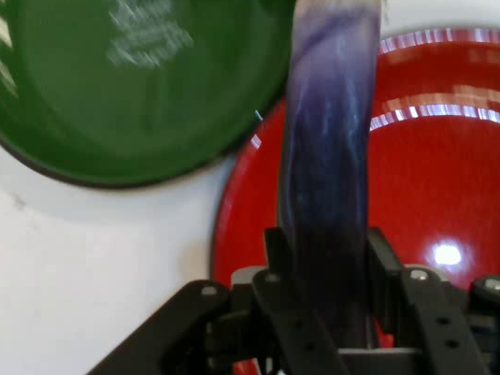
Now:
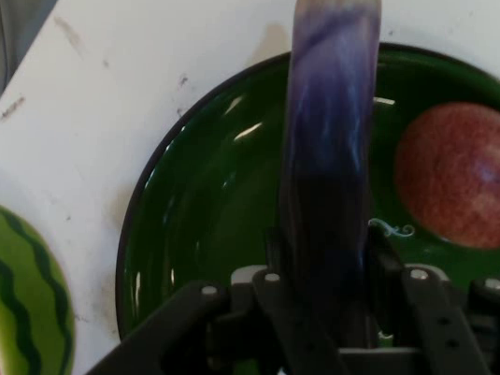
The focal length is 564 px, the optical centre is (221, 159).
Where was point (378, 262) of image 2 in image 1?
on the gripper
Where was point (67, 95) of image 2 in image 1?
out of view
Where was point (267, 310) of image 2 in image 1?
on the gripper
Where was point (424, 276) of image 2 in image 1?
on the gripper
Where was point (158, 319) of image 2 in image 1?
on the gripper
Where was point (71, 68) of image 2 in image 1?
out of view
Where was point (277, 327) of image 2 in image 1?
on the gripper
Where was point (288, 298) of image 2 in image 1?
on the gripper
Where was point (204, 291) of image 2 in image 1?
on the gripper
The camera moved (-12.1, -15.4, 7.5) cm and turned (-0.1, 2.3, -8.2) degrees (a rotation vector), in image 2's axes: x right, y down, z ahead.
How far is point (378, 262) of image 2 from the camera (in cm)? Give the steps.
Same point in image 1: it moves with the camera, so can't triangulate
Depth ≈ 15.2 cm
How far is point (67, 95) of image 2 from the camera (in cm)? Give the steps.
Same point in image 1: out of view, so can't triangulate
Depth ≈ 32.2 cm
